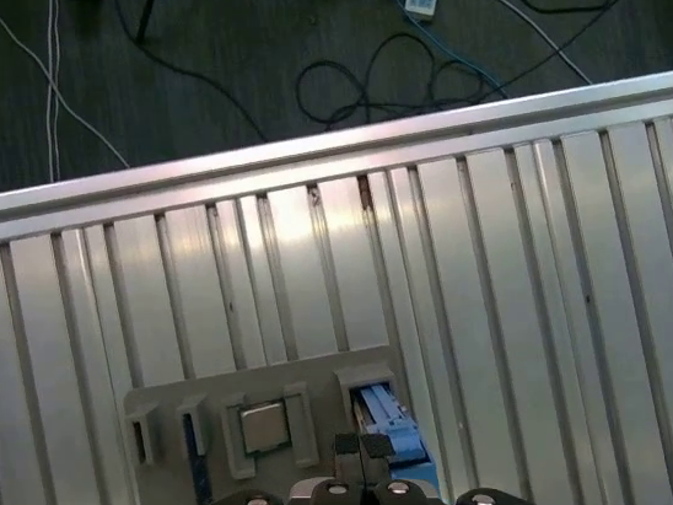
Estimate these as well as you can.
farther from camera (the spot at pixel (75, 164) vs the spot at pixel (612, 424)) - The spot at pixel (75, 164).
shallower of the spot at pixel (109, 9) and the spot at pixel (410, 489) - The spot at pixel (410, 489).
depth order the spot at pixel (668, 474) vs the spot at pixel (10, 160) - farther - The spot at pixel (10, 160).
